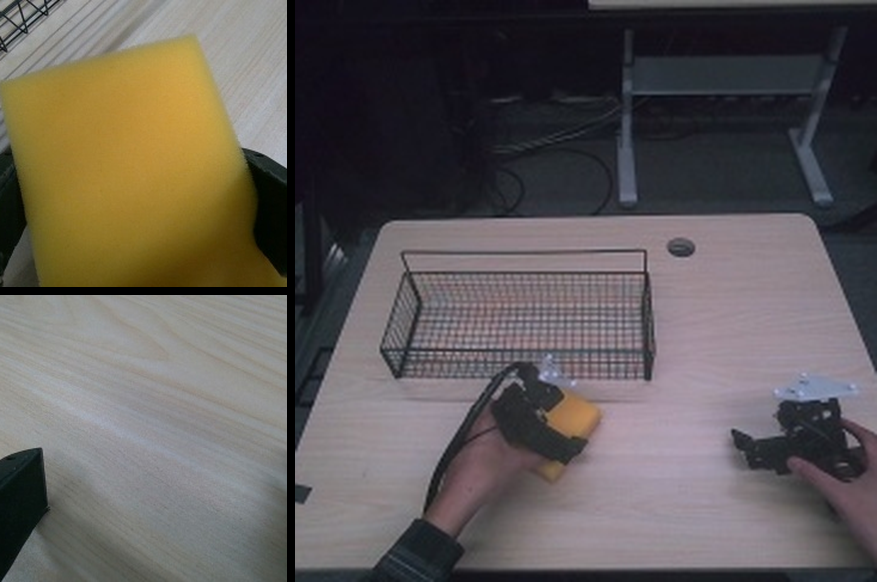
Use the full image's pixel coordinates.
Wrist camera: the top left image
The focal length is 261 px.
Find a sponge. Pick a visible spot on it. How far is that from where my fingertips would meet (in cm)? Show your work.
Where the fingertips would meet: at (128, 160), depth ~ 11.4 cm
Sponge: at (128, 174), depth ~ 7.7 cm
Forward = object depth - fingertip depth = 7.7 - 11.4 = -3.7 cm
Right of the fingertips ~ -0.3 cm
Down from the fingertips ~ 0.1 cm
Distance = sqrt(forward**2 + right**2 + down**2) = sqrt((-3.7)**2 + (-0.3)**2 + 0.1**2) = 3.7 cm
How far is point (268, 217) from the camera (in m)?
0.07
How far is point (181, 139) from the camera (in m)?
0.08
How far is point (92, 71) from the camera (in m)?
0.08
